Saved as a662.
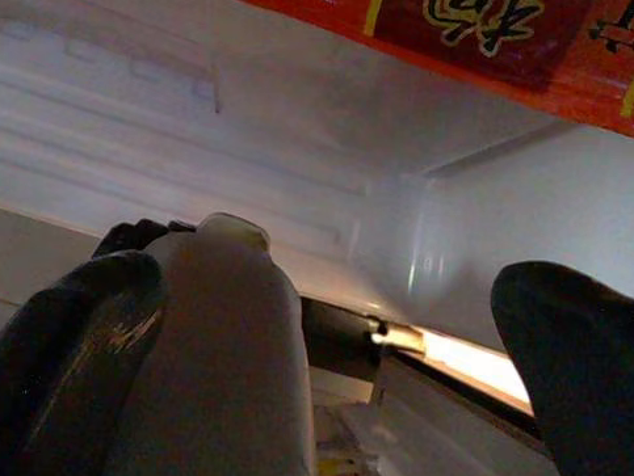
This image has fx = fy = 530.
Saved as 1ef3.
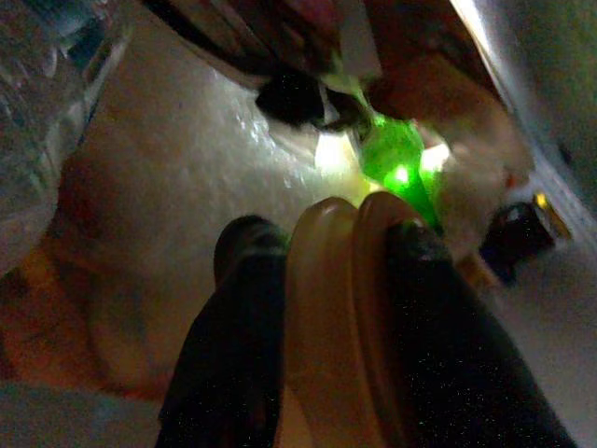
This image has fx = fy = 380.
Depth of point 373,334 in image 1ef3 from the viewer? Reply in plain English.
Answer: It's about 66 mm away.
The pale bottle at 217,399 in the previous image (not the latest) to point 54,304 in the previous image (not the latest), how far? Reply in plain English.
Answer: That's roughly 38 mm.
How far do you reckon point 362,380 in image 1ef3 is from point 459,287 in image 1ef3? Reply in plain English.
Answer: Around 24 mm, point to point.
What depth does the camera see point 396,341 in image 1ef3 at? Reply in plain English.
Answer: The camera is 66 mm from point 396,341 in image 1ef3.
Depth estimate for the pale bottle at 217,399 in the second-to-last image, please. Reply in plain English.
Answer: It's roughly 96 mm from the lens.
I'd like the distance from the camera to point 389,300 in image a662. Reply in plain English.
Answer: I'd estimate 428 mm.
